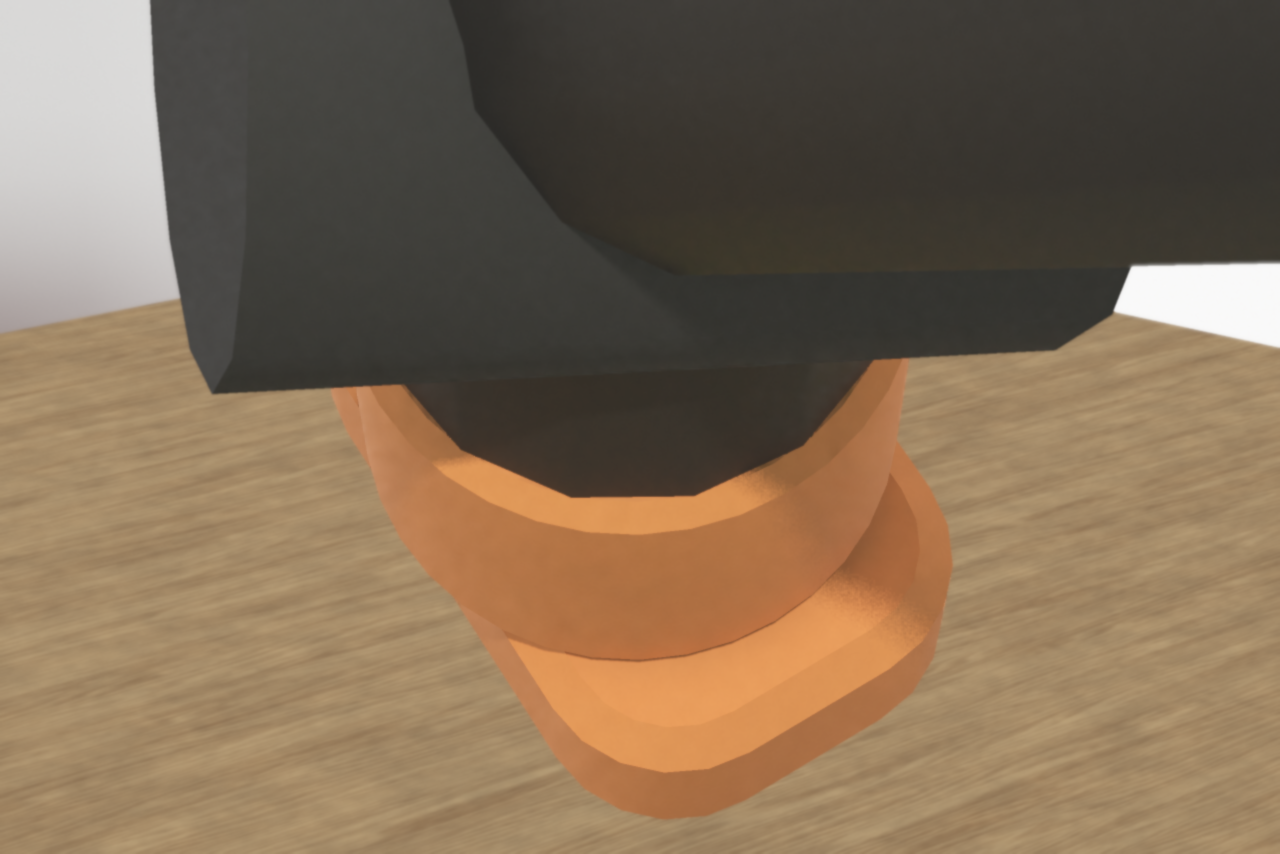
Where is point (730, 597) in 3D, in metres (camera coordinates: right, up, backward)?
(0.011, -0.021, -0.489)

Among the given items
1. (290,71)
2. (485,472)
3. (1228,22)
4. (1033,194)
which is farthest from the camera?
(485,472)

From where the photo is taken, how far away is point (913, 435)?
4682 millimetres

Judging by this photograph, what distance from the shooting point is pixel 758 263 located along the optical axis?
35.7 cm

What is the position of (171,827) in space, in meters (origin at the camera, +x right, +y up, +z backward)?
(-0.410, -0.351, -3.405)

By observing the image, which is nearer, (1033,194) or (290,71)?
(1033,194)

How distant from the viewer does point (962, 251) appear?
1.023 ft

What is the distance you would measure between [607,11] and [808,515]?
161 millimetres

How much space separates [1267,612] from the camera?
158.24 inches

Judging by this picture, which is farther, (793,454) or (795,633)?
(795,633)

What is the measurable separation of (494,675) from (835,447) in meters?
3.354

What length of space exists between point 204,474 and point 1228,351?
1418 mm

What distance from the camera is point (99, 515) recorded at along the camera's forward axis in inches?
170.53

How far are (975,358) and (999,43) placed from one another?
4.809 meters

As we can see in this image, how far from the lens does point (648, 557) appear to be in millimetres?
470

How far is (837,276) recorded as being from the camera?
39.0 cm

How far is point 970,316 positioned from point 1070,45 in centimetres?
14.8

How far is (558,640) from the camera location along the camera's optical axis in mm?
501

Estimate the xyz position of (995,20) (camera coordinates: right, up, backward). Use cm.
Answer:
(2.4, 2.7, -25.9)

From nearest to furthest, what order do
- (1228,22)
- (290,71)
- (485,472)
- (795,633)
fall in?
(1228,22), (290,71), (485,472), (795,633)

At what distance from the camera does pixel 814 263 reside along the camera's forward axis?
34.5 cm

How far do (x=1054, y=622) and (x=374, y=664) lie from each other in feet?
2.303

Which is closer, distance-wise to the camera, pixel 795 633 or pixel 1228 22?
pixel 1228 22
